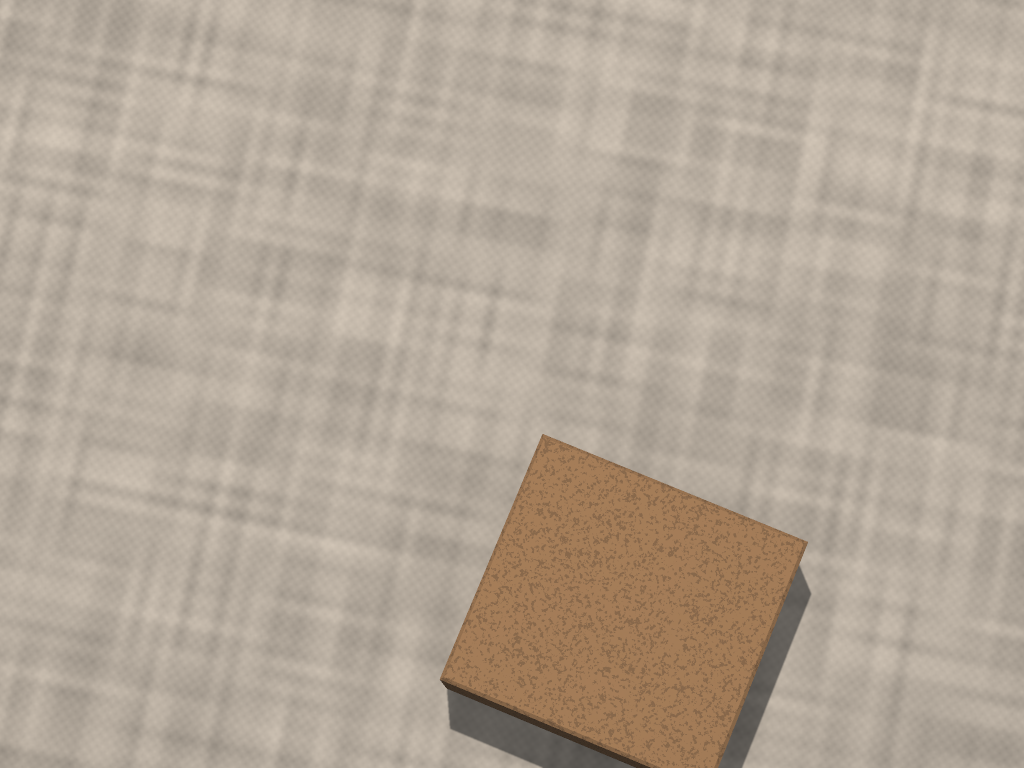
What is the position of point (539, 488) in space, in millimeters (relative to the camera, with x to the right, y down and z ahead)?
(6, 23, 582)

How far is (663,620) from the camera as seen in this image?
576 millimetres

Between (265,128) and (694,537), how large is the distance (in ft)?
0.475

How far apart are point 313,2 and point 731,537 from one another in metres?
0.166

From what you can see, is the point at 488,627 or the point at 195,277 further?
the point at 195,277

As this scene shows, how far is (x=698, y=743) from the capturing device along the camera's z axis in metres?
0.572

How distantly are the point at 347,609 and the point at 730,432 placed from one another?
97 mm

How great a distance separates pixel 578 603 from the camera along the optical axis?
0.578 metres

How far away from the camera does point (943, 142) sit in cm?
62.7

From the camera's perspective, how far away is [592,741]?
0.573 metres

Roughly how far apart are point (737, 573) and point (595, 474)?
37 millimetres

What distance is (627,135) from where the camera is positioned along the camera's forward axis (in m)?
0.629

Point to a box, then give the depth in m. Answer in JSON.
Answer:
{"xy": [622, 612], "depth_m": 0.577}

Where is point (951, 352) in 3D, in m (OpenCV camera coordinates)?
(0.101, -0.007, 0.618)

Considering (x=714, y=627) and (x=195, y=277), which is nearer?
(x=714, y=627)

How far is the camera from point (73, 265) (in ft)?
2.057

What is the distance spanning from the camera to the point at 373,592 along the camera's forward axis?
61.2 cm
